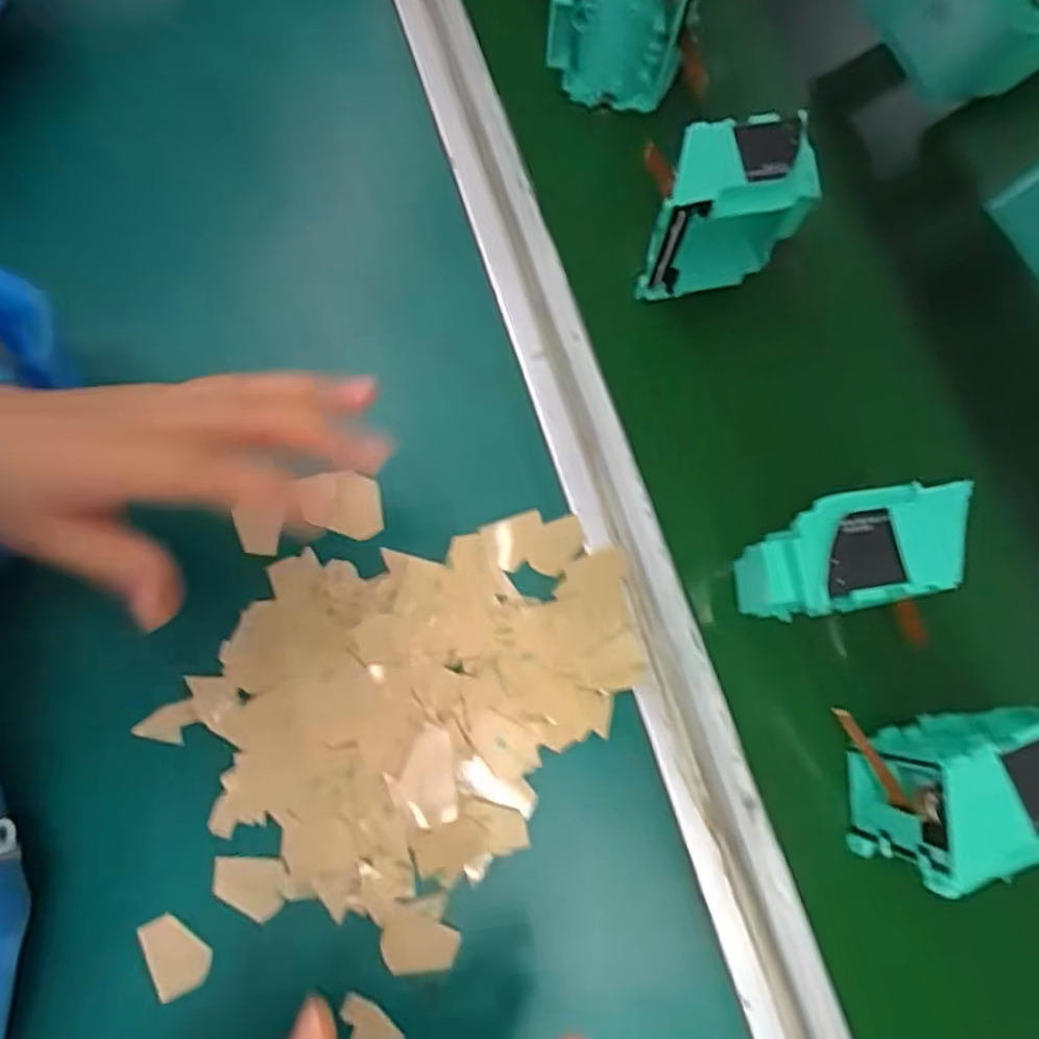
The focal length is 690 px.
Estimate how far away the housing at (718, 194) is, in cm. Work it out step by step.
Edges: (727, 118), (727, 288)
True size ≈ 8.1 cm
Apparent size = 288 - 118 = 170 px
Distance = focal length * true size / apparent size = 690 * 8.1 / 170 = 32.9 cm
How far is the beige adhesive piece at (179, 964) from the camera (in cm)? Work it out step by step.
Edges: (158, 917), (192, 991)
True size ≈ 3.4 cm
Apparent size = sqrt((192 - 158)^2 + (991 - 917)^2) = 81 px
Distance = focal length * true size / apparent size = 690 * 3.4 / 81 = 29.0 cm
